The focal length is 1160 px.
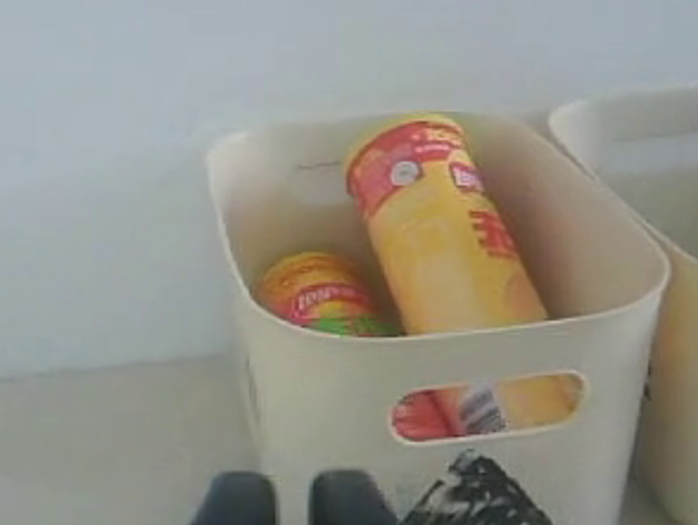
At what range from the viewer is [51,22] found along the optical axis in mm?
595

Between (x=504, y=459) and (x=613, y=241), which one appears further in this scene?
(x=613, y=241)

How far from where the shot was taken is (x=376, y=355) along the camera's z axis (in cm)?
42.8

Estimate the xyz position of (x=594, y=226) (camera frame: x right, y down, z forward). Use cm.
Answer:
(11.3, -1.6, 54.7)

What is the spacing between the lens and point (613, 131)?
0.676 meters

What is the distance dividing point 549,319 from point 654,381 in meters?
0.077

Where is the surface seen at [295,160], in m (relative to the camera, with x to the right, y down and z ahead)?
(-0.030, -0.057, 0.649)

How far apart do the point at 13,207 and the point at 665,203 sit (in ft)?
1.234

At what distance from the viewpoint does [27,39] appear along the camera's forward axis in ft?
1.957

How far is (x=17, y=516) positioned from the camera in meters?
0.567

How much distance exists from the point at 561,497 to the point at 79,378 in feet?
1.037

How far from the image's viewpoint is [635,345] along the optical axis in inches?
18.11

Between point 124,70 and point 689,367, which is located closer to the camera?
point 689,367

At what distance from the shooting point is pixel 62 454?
0.612 meters

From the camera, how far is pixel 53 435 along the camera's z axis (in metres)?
0.629

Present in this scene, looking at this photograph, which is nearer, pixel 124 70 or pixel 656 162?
pixel 124 70

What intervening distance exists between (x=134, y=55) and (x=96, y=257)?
0.393ft

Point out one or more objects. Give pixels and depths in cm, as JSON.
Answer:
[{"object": "triangle bin", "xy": [457, 511], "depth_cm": 47.7}]
